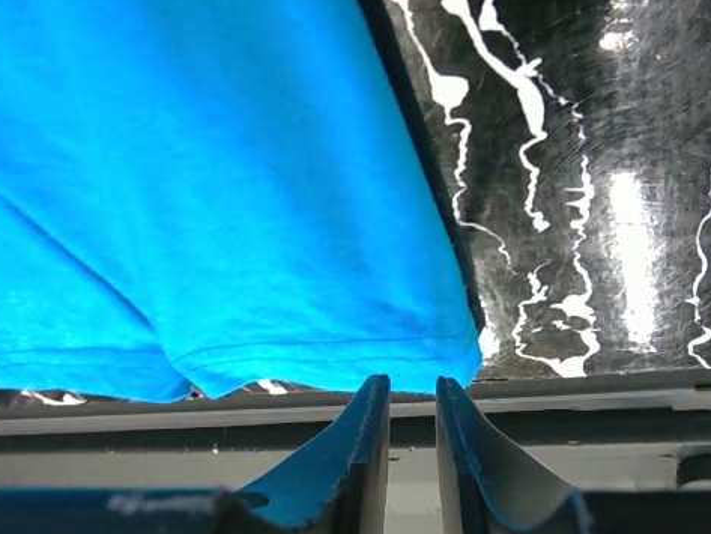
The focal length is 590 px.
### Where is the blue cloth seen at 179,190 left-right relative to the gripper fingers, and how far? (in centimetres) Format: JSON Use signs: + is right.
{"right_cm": -5.4}

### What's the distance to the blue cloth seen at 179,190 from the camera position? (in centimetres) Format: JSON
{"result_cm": 13.7}

